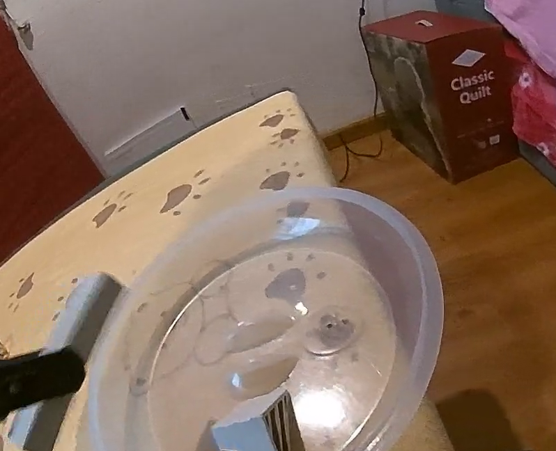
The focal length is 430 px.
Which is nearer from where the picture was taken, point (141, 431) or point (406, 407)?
point (406, 407)

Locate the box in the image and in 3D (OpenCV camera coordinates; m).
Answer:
(267, 445), at (-0.008, 0.099, 0.179)

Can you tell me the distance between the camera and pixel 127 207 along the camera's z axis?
1.647ft

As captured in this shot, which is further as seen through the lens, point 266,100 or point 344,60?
point 344,60

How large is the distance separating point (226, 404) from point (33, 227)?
1.194 m

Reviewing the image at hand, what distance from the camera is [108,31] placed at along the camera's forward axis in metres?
1.519

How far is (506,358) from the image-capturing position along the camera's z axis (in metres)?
0.846

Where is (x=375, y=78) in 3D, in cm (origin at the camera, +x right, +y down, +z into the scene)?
(35.3, -60.8, 164.8)

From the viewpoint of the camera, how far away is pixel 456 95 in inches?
48.07

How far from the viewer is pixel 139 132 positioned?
5.805 feet

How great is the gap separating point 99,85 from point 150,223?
1479 mm

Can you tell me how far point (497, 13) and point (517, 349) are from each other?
106.7 centimetres

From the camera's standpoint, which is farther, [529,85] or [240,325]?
[529,85]

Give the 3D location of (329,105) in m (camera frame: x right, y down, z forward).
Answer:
(0.195, -0.517, 1.783)

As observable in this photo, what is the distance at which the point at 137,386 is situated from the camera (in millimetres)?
279

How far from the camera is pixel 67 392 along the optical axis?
16.1cm

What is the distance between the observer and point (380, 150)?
5.713ft

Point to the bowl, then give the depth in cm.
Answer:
(413,298), 20.7 cm

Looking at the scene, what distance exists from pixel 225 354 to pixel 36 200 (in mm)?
1258
